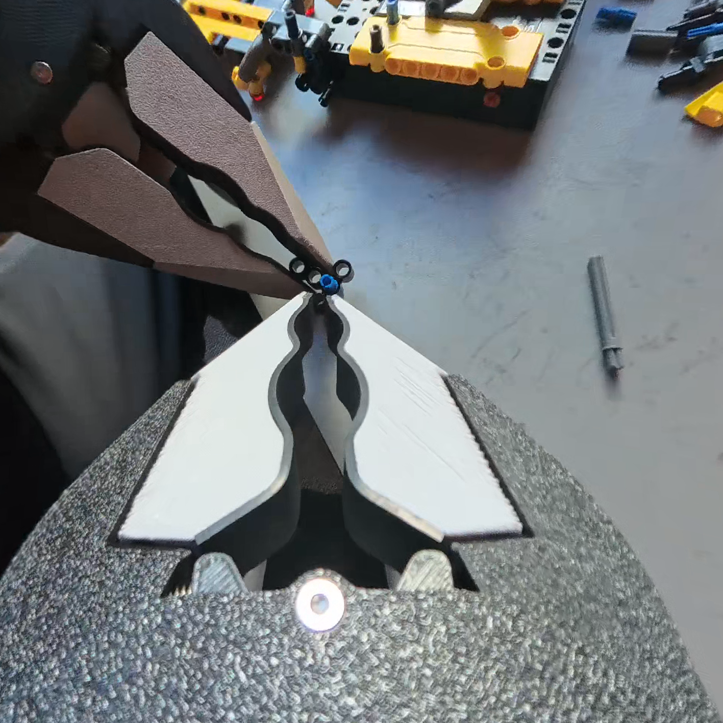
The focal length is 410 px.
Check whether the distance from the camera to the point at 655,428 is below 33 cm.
Yep
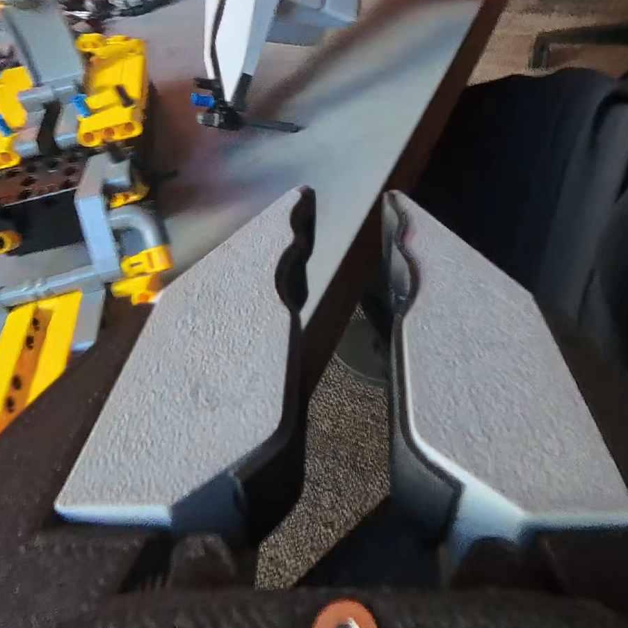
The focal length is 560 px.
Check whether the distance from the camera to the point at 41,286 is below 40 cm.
Yep
